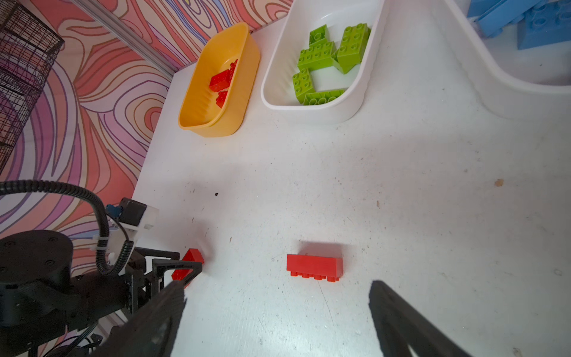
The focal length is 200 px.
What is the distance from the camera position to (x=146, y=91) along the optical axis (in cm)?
71.0

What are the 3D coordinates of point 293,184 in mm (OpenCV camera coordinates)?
(31, 11, 323)

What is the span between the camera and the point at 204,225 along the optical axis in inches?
16.05

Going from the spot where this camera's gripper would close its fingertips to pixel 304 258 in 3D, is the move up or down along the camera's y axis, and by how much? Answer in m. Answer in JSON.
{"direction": "down", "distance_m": 0.044}

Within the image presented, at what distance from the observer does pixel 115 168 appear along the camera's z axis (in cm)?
63.8

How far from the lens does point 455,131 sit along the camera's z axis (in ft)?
0.752

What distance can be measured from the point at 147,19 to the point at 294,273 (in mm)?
776

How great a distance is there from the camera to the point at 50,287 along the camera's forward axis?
204 millimetres

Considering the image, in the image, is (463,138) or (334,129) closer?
(463,138)

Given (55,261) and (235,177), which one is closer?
(55,261)

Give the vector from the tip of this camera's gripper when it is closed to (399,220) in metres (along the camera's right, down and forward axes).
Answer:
(0.147, -0.004, 0.138)

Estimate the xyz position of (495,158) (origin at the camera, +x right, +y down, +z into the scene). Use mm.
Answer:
(227, -18, 204)

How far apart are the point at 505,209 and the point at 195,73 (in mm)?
578

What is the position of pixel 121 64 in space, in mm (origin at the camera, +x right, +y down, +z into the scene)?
(-495, -345, 648)

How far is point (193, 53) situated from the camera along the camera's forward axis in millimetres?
683

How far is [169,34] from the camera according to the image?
63.8 centimetres

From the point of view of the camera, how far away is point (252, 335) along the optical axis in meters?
0.285

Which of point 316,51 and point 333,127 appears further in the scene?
point 316,51

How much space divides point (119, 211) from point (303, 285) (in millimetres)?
269

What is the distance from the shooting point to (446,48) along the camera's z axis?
261 millimetres

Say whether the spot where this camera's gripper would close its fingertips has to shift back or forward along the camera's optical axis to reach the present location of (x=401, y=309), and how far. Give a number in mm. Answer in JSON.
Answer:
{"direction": "back", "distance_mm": 19}

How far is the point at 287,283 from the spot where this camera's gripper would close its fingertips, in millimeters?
208

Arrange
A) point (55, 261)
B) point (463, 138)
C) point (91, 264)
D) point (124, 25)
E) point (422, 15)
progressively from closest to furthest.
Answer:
point (55, 261), point (463, 138), point (422, 15), point (91, 264), point (124, 25)

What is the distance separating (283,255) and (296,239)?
0.031 meters

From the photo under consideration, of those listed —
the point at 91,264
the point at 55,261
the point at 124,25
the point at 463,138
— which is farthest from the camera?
the point at 124,25

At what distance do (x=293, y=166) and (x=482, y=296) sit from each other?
0.249 m

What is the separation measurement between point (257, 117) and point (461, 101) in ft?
1.042
